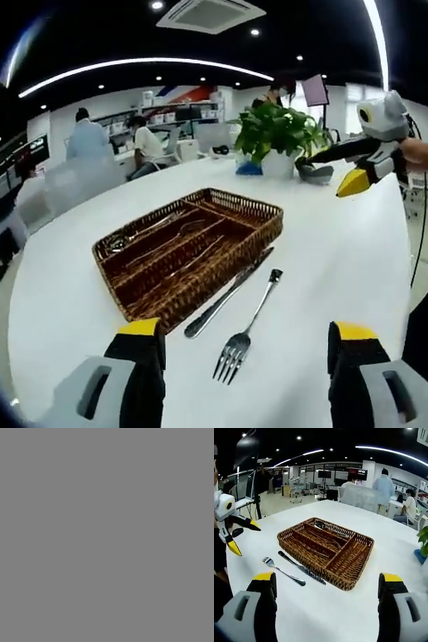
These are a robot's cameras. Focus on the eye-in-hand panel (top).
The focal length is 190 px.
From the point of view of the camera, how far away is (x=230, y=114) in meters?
5.346

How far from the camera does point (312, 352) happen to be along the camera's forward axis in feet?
0.505

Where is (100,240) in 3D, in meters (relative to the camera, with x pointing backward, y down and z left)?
(-0.356, 0.050, 0.252)

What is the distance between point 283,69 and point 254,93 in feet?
4.427

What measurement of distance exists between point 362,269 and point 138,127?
2.636 m

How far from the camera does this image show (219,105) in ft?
15.440

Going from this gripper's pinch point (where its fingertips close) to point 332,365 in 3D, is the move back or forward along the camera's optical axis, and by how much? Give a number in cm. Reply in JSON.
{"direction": "back", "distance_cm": 6.0}

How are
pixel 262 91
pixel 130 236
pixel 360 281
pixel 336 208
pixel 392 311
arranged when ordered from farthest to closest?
1. pixel 262 91
2. pixel 336 208
3. pixel 130 236
4. pixel 360 281
5. pixel 392 311

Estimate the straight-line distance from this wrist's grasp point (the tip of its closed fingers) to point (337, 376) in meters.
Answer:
0.079

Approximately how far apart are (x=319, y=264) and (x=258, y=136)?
19.69 inches

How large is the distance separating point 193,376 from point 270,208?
0.349 m

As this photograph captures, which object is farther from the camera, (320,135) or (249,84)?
(249,84)

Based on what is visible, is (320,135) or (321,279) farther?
(320,135)

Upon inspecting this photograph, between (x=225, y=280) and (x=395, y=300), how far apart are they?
28.8 centimetres

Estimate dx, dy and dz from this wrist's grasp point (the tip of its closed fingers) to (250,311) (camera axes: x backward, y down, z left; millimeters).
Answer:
(-113, 72, -26)

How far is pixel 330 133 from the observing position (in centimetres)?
275.9

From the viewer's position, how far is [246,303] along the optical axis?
242 millimetres

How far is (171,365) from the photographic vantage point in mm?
170

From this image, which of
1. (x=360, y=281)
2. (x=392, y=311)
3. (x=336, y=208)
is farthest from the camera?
(x=336, y=208)

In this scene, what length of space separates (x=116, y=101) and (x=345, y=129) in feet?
18.521

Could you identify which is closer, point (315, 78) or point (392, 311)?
point (392, 311)

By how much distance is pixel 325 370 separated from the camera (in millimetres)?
128

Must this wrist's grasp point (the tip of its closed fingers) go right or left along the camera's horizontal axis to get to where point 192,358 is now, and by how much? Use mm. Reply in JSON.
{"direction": "left", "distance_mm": 55}

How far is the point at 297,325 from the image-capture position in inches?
7.67

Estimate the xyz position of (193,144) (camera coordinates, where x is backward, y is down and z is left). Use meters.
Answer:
(-2.791, -1.084, 0.341)

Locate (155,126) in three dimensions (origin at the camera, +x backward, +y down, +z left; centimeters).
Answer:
(-427.8, -222.3, 158.3)

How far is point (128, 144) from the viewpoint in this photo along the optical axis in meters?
4.266
